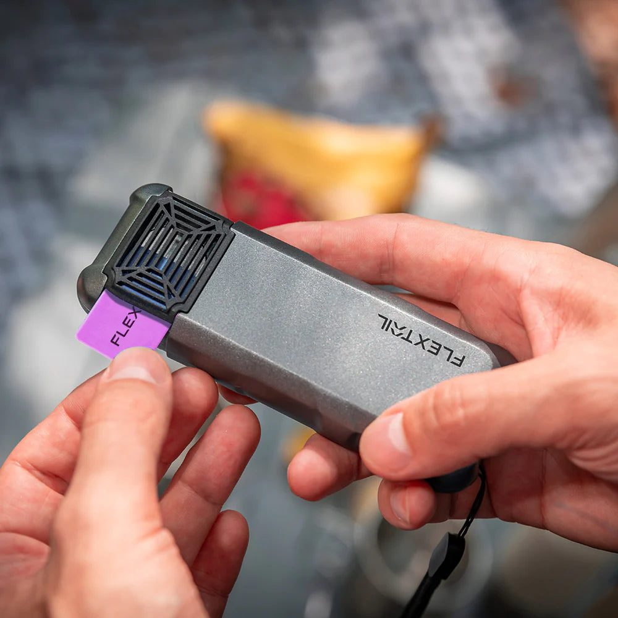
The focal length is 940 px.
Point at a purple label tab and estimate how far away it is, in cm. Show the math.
Location: (120, 327)
Edges: (81, 324), (168, 329)
Size in pixels = √((168 − 81)² + (329 − 324)²) = 87 px
True size ≈ 2.6 cm
Depth = focal length × true size / size in pixels = 940 × 2.6 / 87 = 28.1 cm
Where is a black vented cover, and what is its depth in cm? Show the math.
Location: (167, 254)
Edges: (126, 300), (208, 210)
Size in pixels = √((208 − 126)² + (300 − 210)²) = 122 px
True size ≈ 3.7 cm
Depth = focal length × true size / size in pixels = 940 × 3.7 / 122 = 28.5 cm
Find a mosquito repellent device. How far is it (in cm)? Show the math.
Location: (269, 320)
Edges: (99, 255), (507, 363)
Size in pixels = √((507 − 99)² + (363 − 255)²) = 422 px
True size ≈ 12.6 cm
Depth = focal length × true size / size in pixels = 940 × 12.6 / 422 = 28.1 cm
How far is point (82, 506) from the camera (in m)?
0.23
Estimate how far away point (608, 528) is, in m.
0.30
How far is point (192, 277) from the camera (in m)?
0.28
